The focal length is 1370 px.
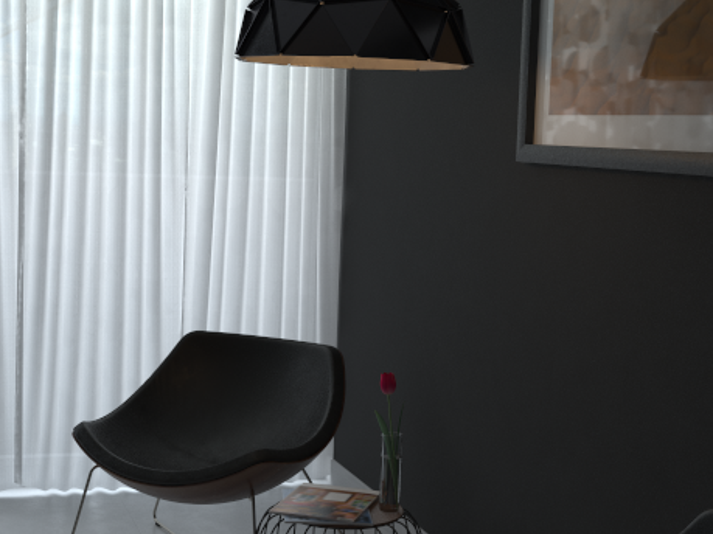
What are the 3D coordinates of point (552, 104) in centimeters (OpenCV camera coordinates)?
(52, -43, 366)

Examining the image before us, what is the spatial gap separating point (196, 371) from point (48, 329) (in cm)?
71

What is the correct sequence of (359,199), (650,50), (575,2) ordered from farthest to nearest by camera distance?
1. (359,199)
2. (575,2)
3. (650,50)

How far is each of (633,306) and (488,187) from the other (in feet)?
2.95

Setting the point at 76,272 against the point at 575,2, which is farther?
the point at 76,272

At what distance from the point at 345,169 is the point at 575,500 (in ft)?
7.05

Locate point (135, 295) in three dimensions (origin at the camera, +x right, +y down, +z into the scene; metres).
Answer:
(-0.83, 0.11, 5.15)

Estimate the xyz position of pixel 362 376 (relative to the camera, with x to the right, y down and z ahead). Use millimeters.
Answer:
(22, 410, 5136)

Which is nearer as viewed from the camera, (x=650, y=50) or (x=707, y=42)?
(x=707, y=42)

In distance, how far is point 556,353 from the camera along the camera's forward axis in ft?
11.9

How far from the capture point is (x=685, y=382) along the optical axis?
120 inches

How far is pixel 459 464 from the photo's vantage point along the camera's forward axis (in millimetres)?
4256

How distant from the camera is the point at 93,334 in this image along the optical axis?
510 centimetres

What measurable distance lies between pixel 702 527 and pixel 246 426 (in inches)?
84.9

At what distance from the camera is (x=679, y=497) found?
3.07 m

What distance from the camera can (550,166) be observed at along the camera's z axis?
12.1 ft

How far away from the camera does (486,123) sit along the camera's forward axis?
4.08 metres

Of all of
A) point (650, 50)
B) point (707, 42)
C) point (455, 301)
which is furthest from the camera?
point (455, 301)

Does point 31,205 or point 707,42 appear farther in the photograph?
point 31,205

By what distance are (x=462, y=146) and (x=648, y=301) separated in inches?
47.2

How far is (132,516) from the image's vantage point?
4.89m

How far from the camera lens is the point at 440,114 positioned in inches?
174

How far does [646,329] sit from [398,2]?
0.95 m
